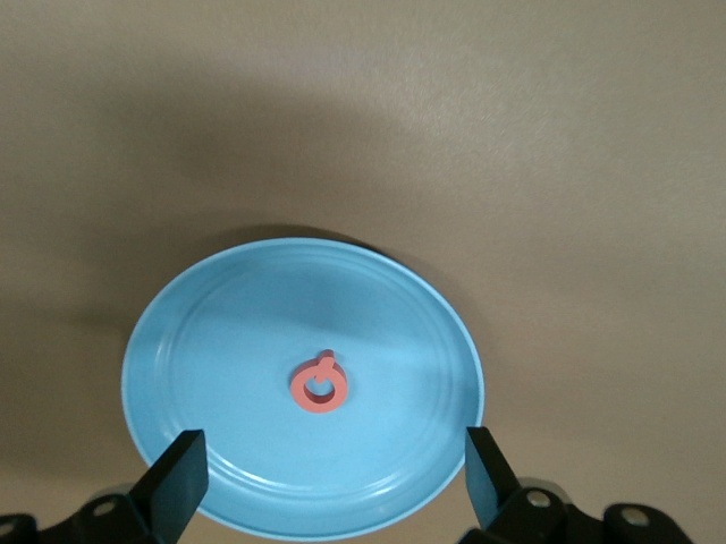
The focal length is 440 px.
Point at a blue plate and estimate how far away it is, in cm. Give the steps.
Location: (218, 346)
Edge pixels: (123, 389), (482, 389)
Apparent span = 482 - 123 = 359 px
Physical span ≈ 19.2 cm
Depth = focal length * physical span / apparent span = 440 * 19.2 / 359 = 23.5 cm
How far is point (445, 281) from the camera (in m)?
0.242
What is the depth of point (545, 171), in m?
0.224
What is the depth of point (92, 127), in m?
0.209
